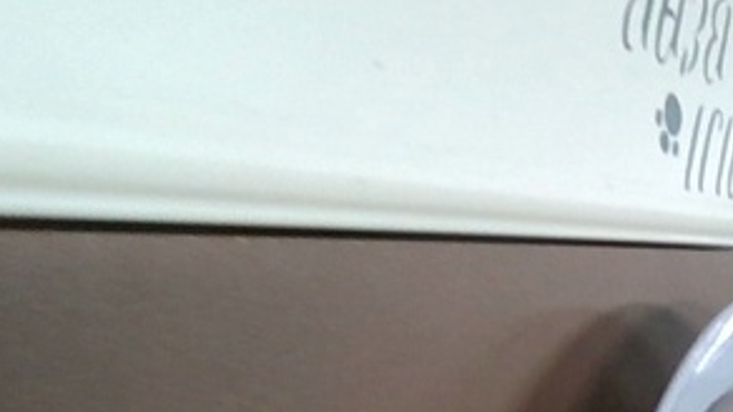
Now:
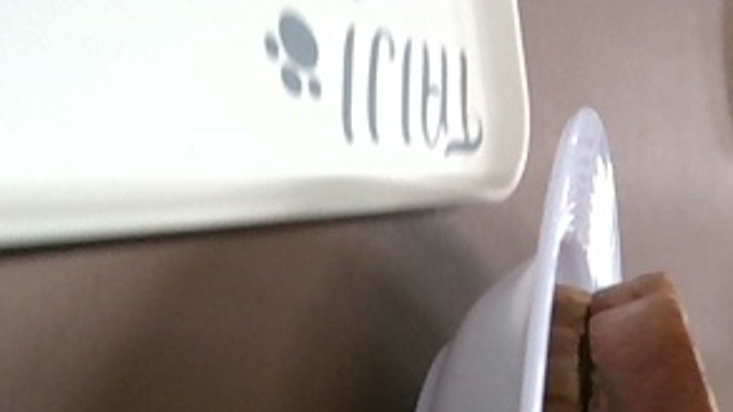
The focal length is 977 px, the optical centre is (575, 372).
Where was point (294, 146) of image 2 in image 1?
[654, 188]
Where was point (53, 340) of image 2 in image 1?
[528, 298]
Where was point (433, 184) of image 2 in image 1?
[723, 227]
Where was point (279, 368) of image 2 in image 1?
[623, 344]
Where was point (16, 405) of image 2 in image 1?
[507, 335]
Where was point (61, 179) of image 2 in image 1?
[551, 197]
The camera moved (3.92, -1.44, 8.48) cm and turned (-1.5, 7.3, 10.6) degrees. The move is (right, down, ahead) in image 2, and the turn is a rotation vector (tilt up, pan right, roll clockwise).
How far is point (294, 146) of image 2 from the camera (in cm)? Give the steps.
Same point in image 1: (654, 188)
Lens distortion: small
With the camera's turn undone = (654, 188) rotated by (1.5, -7.3, -10.6) degrees = (492, 162)
Shift in x = 492 - 294 = 198 px
Pixels from centre = 492 - 575 = -83 px
Depth = (focal length × move right - pixels from centre × move ahead) / shift = (977 × 3.92 - (-83) × 8.48) / 198 = (3829.84 - (-703.84)) / 198 = 4533.68 / 198 = 22.9 cm
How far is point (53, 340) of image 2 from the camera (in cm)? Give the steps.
Same point in image 1: (528, 298)
Lens distortion: small
With the camera's turn undone = (528, 298) rotated by (1.5, -7.3, -10.6) degrees = (387, 293)
Shift in x = 387 - 53 = 334 px
Pixels from centre = 387 - 575 = -188 px
Depth = (focal length × move right - pixels from centre × move ahead) / shift = (977 × 3.92 - (-188) × 8.48) / 334 = (3829.84 - (-1594.24)) / 334 = 5424.08 / 334 = 16.2 cm
